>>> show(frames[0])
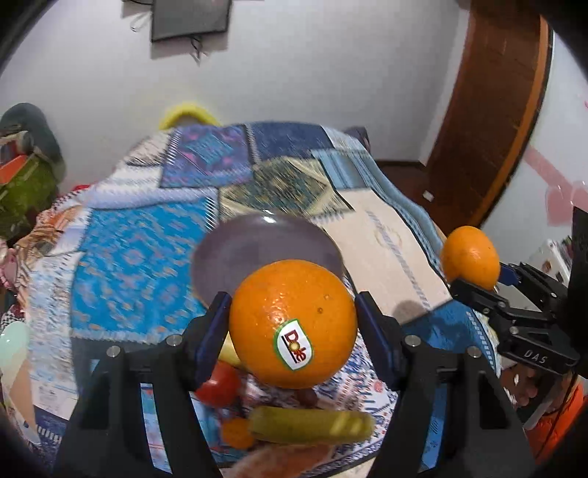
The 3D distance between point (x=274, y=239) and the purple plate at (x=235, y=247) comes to 0.058m.
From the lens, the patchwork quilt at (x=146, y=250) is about 0.276m away.
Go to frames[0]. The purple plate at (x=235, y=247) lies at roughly 0.307m from the camera.
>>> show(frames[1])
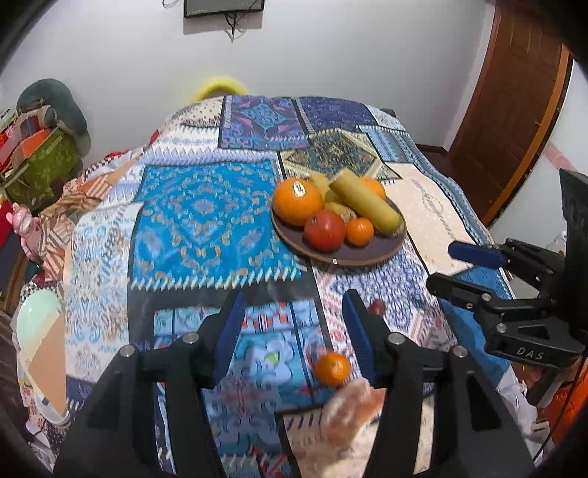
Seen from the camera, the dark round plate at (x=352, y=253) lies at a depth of 0.273m.
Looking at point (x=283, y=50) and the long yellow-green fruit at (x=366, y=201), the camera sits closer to the long yellow-green fruit at (x=366, y=201).
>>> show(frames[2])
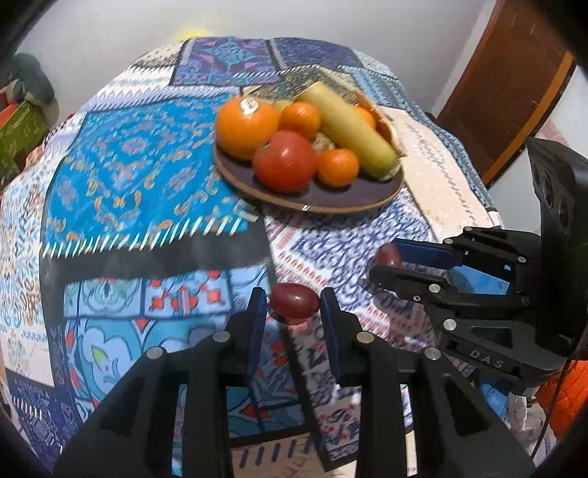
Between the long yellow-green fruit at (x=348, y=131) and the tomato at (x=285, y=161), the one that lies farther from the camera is the long yellow-green fruit.
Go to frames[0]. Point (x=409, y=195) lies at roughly 1.627m from the camera.
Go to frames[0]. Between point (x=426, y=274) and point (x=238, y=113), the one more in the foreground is point (x=426, y=274).
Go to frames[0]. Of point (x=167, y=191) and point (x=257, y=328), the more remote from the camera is point (x=167, y=191).
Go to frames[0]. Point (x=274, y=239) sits 0.327m from the camera.
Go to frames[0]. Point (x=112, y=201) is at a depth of 0.325m.
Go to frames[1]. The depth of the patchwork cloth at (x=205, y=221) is 0.284m.
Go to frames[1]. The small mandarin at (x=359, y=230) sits 0.266m from the camera.
